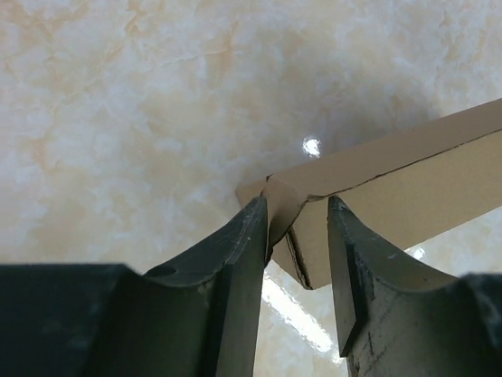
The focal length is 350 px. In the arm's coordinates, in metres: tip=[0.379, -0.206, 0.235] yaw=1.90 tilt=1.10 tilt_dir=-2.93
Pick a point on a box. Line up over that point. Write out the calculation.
Box: pixel (421, 181)
Where the gripper would land: (287, 209)
Error right in the picture ~ 0.074 m
Error up in the picture ~ 0.017 m
Picture right, in the arm's axes = (cos(yaw), sin(yaw)) = (cos(1.90), sin(1.90)) = (-0.323, 0.946)
Picture up, in the arm's axes = (-sin(yaw), cos(yaw)) = (-0.946, -0.323)
Move = error right * picture right + error up * picture up = 0.074 * (-0.323, 0.946) + 0.017 * (-0.946, -0.323) = (-0.040, 0.065) m
Goal = tip + move = (0.379, -0.206) + (-0.040, 0.065) = (0.339, -0.141) m
Distance to move = sqrt((-0.040)**2 + 0.065**2) = 0.076 m
Lined up to begin with (within 0.02 m)? 0.076 >= 0.02, so no
